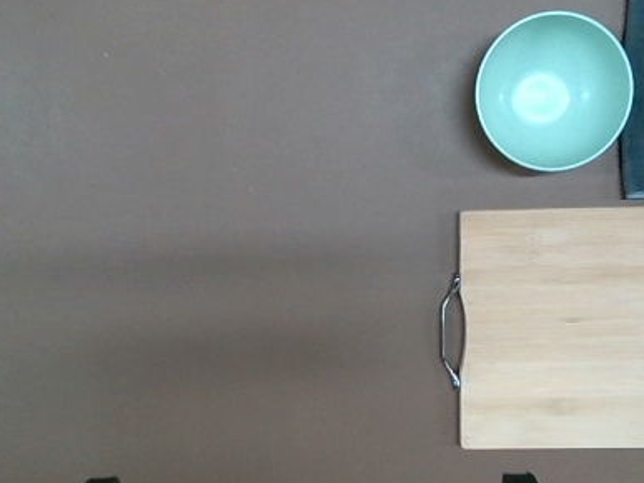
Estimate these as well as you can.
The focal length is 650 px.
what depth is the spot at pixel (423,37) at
0.591 m.
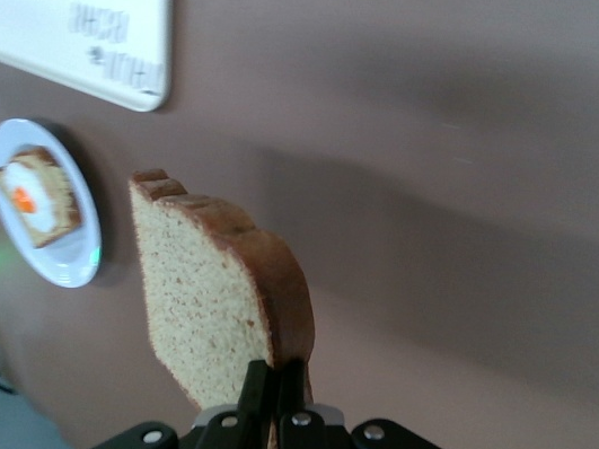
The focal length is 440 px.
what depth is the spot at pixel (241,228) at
0.169 m.
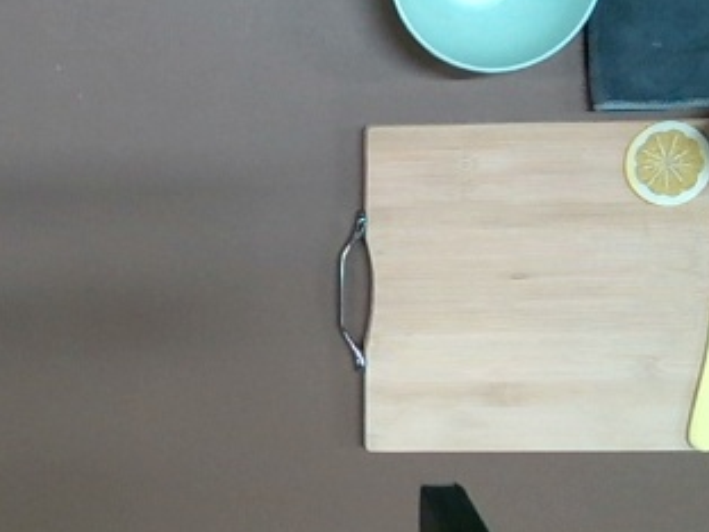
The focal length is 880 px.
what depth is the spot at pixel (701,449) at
0.686 m.
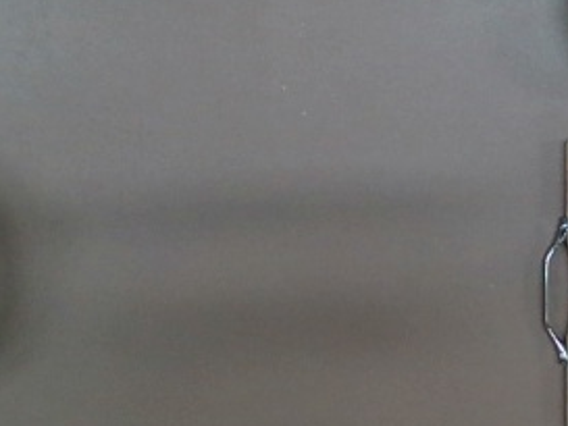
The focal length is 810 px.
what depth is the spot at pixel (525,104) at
0.581 m.
